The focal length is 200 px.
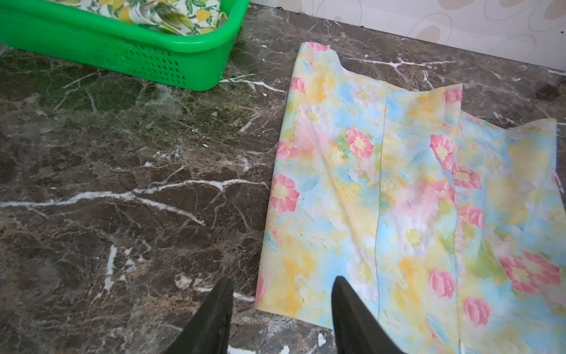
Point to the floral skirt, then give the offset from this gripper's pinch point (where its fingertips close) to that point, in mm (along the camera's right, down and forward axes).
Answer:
(397, 199), offset (156, -23, 168)

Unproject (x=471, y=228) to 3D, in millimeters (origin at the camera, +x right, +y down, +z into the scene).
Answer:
(254, 64, 262)

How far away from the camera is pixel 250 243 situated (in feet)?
0.739

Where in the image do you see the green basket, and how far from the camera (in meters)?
(153, 58), 0.232 meters

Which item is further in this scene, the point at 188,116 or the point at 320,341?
the point at 188,116

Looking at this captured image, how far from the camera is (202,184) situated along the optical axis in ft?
0.793

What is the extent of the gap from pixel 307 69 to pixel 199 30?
172 mm

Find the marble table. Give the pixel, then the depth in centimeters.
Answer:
(123, 199), 22.2 centimeters

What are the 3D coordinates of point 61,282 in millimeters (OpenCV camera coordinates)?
(-206, 93, 186)

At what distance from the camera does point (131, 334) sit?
18.0 centimetres

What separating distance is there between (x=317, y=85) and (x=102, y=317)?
0.362m

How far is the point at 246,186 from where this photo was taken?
0.819ft

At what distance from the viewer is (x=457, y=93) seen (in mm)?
314

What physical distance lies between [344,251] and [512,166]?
33.6cm

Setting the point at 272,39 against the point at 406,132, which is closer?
the point at 406,132

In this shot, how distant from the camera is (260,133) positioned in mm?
282

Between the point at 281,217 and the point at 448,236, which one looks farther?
the point at 448,236

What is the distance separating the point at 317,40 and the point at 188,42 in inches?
11.00

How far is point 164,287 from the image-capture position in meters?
0.197

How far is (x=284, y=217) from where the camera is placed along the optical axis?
0.224 m
